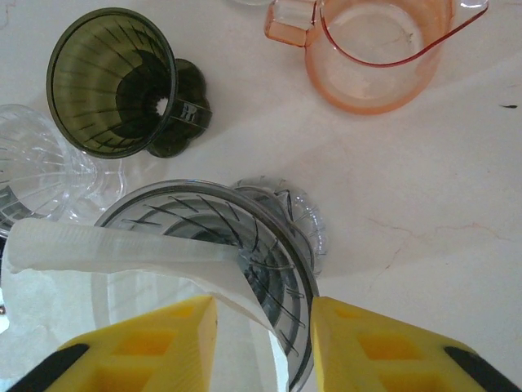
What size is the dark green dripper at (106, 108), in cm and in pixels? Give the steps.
Physical size ≈ 10.2 cm
Edges: (72, 143), (169, 46)
Apparent size = √((169 - 72)² + (143 - 46)²) = 137 px
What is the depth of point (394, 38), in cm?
26.2
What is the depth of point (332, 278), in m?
0.285
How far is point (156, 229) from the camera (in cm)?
14.9
